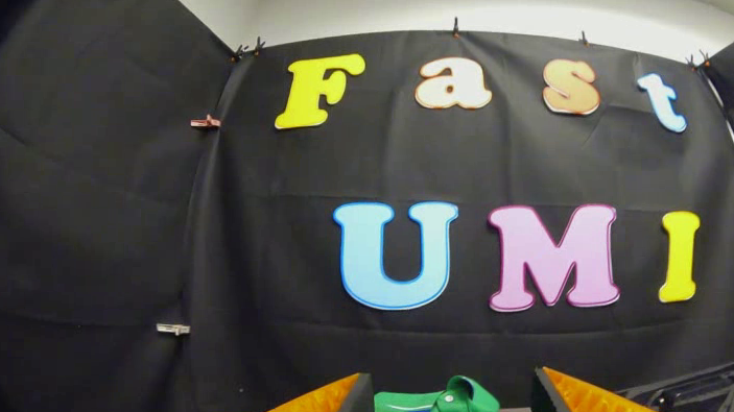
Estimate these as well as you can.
Compute the depth of the point at (515, 260) in camera coordinates. (in mm) Roughly is fine. Answer in JSON.
Answer:
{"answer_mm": 783}
Depth reading at the point at (463, 137)? (in mm) Roughly is fine. Answer in JSON.
Answer:
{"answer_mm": 912}
I'd like the distance from the camera to the point at (278, 296). (in mm) Roughly is fine. Answer in JSON.
Answer:
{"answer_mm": 876}
How far is the point at (163, 225) from where the picture was taken? (in mm) Roughly is fine. Answer in JSON.
Answer:
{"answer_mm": 867}
How much distance separates the camera from the point at (676, 363)? (in mm) Roughly is fine. Answer in JSON.
Answer:
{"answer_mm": 569}
